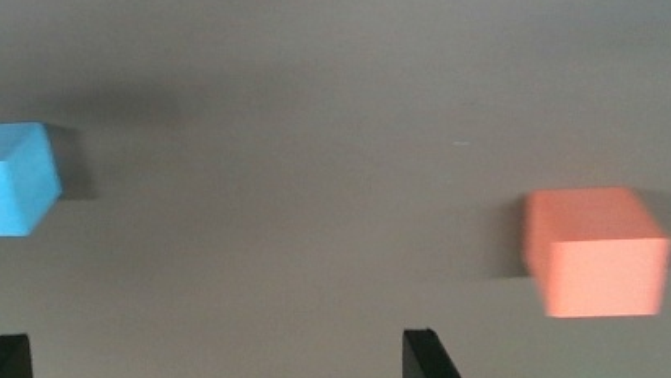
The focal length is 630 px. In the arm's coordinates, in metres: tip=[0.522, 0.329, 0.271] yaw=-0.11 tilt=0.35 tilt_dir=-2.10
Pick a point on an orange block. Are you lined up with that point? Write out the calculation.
Orange block: pixel (598, 250)
Where the gripper would land: (299, 30)
Error right in the image ≈ 0.191 m
Error up in the image ≈ -0.116 m
Image right, in the arm's axes = (cos(yaw), sin(yaw)) = (cos(-0.11), sin(-0.11)) = (0.994, -0.110)
Image up, in the arm's axes = (-sin(yaw), cos(yaw)) = (0.110, 0.994)
Move = error right × image right + error up × image up = 0.191 × (0.994, -0.110) + (-0.116) × (0.110, 0.994) = (0.177, -0.136) m
Target = tip + move = (0.522, 0.329) + (0.177, -0.136) = (0.699, 0.193) m
Distance to move = √(0.177² + (-0.136)²) = 0.223 m
Lined up (within 0.02 m)? 0.223 ≥ 0.02, so no
